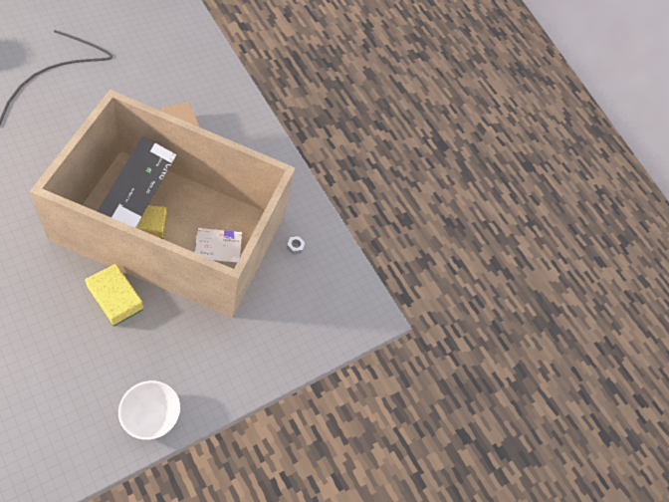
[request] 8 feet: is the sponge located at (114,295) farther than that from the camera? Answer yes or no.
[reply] No
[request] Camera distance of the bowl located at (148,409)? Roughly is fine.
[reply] 4 feet
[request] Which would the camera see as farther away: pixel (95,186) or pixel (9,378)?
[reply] Pixel (95,186)
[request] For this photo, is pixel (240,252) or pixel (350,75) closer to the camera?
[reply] Pixel (240,252)
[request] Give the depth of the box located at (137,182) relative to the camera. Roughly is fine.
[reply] 4 feet
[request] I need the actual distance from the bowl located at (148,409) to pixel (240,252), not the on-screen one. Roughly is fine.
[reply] 1 foot
